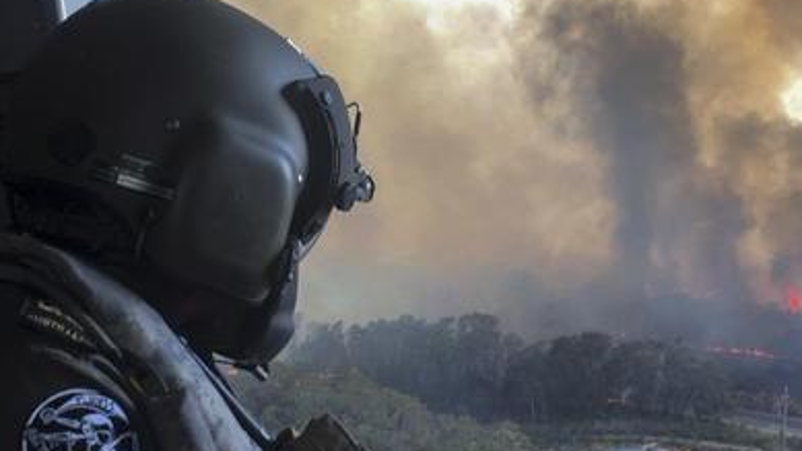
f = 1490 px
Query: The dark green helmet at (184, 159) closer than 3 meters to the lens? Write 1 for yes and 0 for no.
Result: 1
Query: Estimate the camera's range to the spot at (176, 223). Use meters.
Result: Looks like 1.242 meters.
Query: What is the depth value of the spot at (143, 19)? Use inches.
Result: Roughly 50.9 inches.
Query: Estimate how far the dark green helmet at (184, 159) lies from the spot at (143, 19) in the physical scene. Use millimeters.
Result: Around 140 millimeters, point to point.
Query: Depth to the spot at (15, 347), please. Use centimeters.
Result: 108.2 centimeters or so.
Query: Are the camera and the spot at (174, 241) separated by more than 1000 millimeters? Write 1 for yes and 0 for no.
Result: 1
